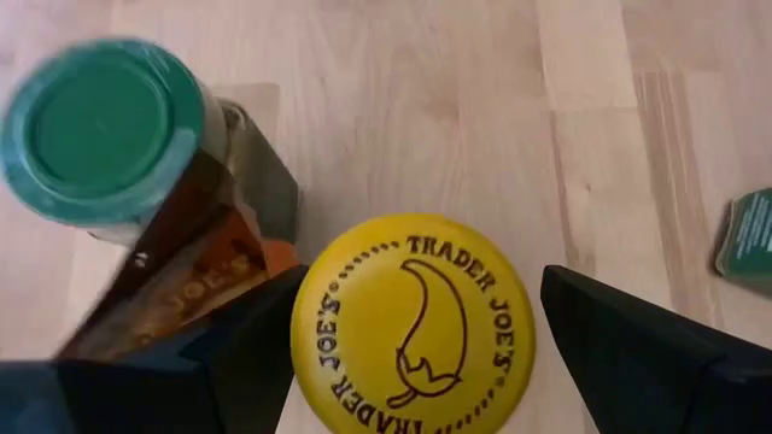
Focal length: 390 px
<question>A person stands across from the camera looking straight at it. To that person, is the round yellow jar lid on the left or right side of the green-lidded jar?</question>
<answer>left</answer>
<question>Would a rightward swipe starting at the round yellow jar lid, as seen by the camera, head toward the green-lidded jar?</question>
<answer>no</answer>
